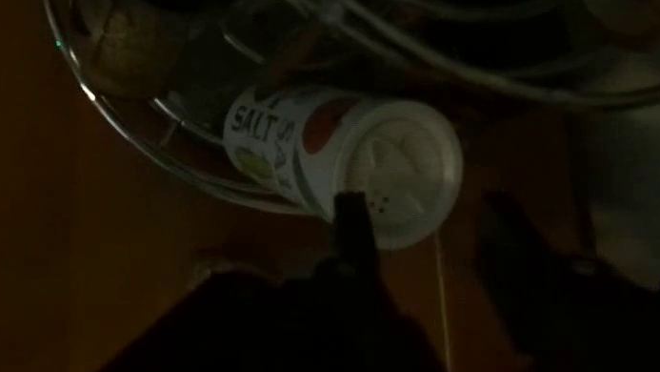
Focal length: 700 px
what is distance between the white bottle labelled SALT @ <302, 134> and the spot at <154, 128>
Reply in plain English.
The spot at <154, 128> lies at a distance from the white bottle labelled SALT @ <302, 134> of about 9 cm.
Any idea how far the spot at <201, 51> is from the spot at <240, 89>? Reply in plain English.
The Euclidean distance from the spot at <201, 51> to the spot at <240, 89> measures 2 cm.
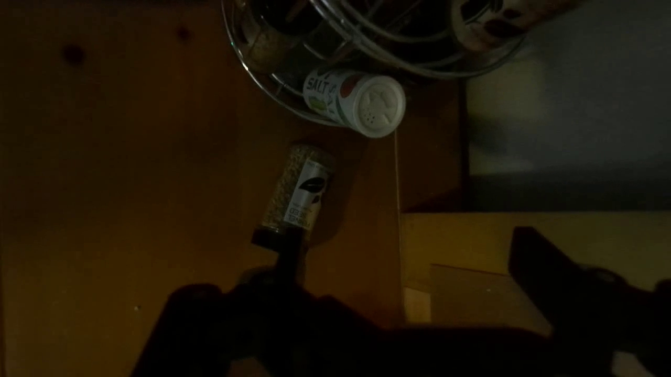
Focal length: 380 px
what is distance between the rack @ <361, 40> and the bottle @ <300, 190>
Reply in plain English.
The bottle @ <300, 190> lies at a distance from the rack @ <361, 40> of about 13 cm.
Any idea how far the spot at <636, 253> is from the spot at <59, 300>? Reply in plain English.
The Euclidean distance from the spot at <636, 253> to the spot at <59, 300> measures 36 cm.
